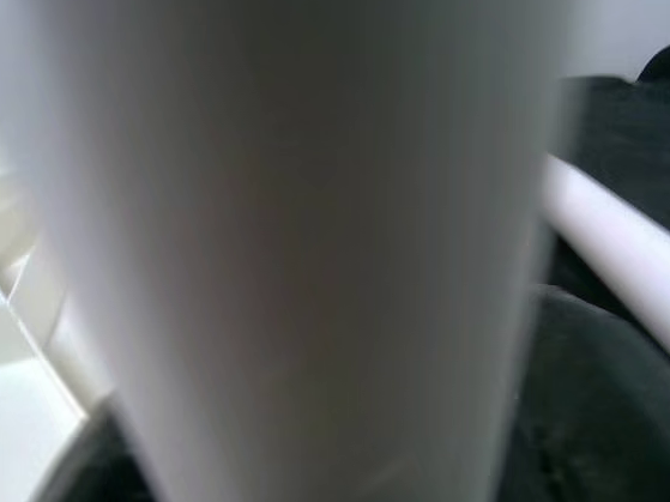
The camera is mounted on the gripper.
Given pixel column 62, row 143 and pixel column 265, row 77, return the one closer to the camera. pixel column 265, row 77
Given pixel column 20, row 44 and pixel column 242, row 212, return the one closer to the camera. pixel column 242, row 212
Please compute the straight-line distance between pixel column 62, row 143 and pixel column 265, row 77. (in mm) 42
Give the depth of pixel column 295, row 2 relative to the camera. (in mm) 41
Give me the depth of pixel column 438, row 183. (in mm) 49
how far is it pixel column 20, row 44 to pixel column 285, row 194
(in mm) 61
